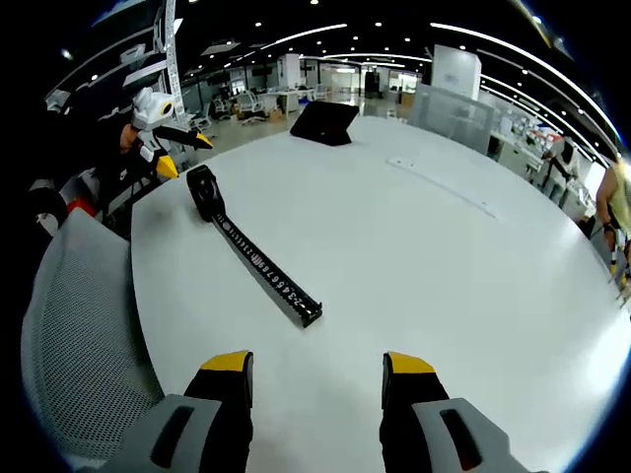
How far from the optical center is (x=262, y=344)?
18.5 centimetres

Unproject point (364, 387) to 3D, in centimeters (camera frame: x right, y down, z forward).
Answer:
(4.1, 12.1, 15.2)

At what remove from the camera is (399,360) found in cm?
8.5

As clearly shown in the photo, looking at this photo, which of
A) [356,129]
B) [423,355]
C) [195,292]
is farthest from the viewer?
[356,129]

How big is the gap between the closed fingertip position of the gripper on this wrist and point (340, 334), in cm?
6.9

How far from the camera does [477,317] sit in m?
0.183

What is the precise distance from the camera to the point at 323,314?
0.204 metres

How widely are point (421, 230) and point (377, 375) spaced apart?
0.214 metres

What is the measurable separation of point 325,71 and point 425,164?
18.450 feet

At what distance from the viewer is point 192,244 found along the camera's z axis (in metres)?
0.294

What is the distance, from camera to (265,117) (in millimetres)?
3560

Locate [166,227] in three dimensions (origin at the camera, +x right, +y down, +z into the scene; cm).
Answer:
(-30.4, -4.6, 33.9)

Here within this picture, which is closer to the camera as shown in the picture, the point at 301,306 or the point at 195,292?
the point at 301,306

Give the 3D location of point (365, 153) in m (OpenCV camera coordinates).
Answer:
(0.123, -0.250, 0.489)

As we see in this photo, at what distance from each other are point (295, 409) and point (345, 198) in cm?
30.6

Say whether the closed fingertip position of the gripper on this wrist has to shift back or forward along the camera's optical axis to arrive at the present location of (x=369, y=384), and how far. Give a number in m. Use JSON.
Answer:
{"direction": "forward", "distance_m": 0.028}

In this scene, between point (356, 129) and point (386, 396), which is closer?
point (386, 396)

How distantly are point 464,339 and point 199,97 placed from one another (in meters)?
6.343

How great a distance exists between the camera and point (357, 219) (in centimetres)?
30.3

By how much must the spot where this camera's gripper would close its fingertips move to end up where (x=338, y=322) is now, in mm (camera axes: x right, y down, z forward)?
(17, 10, 72)

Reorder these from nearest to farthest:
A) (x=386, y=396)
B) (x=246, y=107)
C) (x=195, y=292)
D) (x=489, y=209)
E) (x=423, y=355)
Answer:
1. (x=386, y=396)
2. (x=423, y=355)
3. (x=195, y=292)
4. (x=489, y=209)
5. (x=246, y=107)

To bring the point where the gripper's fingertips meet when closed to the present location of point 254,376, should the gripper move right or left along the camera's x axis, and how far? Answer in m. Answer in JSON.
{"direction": "left", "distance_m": 0.062}

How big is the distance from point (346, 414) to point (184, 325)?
0.199 m

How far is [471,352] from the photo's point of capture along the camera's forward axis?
0.517 ft

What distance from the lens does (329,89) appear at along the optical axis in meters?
4.163

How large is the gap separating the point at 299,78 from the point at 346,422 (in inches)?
219.91
